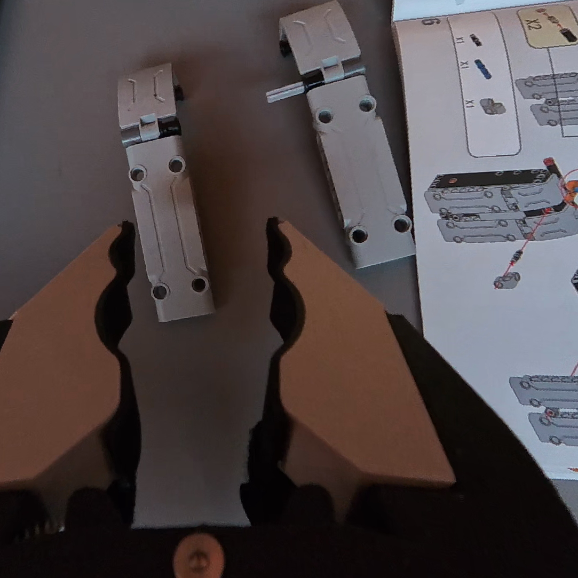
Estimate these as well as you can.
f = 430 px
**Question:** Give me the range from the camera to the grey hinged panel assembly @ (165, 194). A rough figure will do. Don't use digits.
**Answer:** sixteen centimetres

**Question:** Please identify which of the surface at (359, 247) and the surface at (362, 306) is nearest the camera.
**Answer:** the surface at (362, 306)

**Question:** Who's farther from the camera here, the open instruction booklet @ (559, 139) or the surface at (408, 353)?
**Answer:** the open instruction booklet @ (559, 139)

